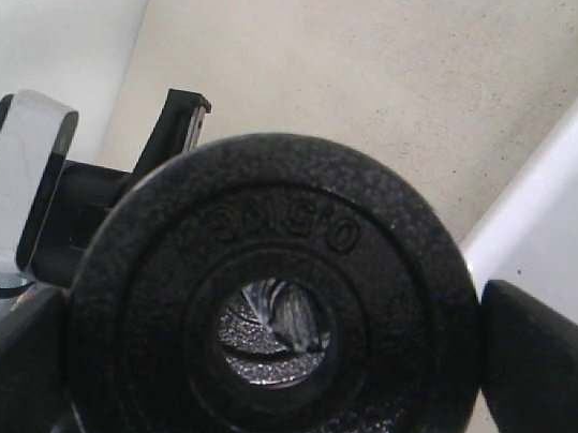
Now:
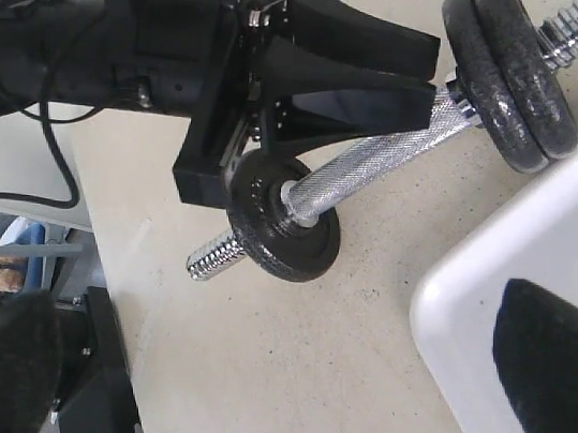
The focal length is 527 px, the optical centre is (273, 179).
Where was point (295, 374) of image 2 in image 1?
hidden
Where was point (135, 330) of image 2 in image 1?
hidden
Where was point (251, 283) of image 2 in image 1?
hidden
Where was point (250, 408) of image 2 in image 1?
hidden
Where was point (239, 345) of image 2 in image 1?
hidden
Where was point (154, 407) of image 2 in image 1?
out of view
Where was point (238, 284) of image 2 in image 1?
hidden
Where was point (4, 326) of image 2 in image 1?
on the gripper
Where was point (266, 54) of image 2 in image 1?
moved
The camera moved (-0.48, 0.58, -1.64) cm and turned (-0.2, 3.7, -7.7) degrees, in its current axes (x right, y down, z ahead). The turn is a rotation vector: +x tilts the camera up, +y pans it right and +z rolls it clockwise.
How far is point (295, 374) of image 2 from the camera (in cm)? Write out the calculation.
Same point in image 1: hidden, so can't triangulate
Estimated depth ~ 36.0 cm
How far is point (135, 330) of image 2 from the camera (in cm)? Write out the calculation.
Same point in image 1: hidden, so can't triangulate
Estimated depth ~ 54.6 cm
